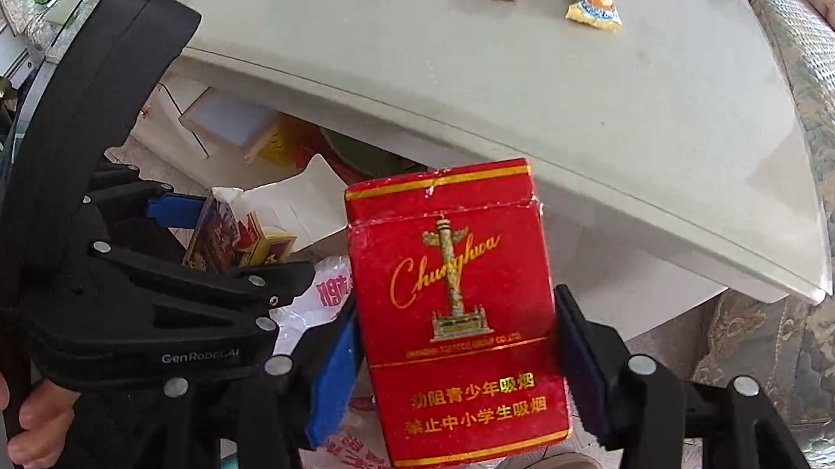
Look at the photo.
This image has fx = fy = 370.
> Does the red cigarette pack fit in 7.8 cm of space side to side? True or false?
True.
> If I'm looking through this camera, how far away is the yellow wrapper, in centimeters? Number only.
21.6
